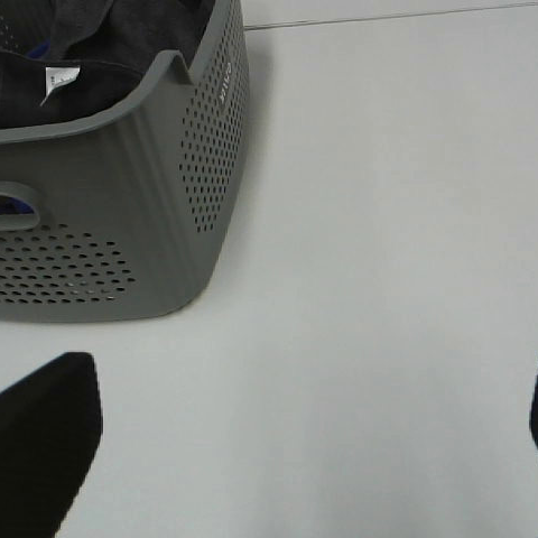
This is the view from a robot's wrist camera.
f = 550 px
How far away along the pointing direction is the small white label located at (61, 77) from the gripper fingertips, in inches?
13.9 inches
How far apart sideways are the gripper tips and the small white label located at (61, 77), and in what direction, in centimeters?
left 19.5 centimeters
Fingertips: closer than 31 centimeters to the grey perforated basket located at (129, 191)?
yep
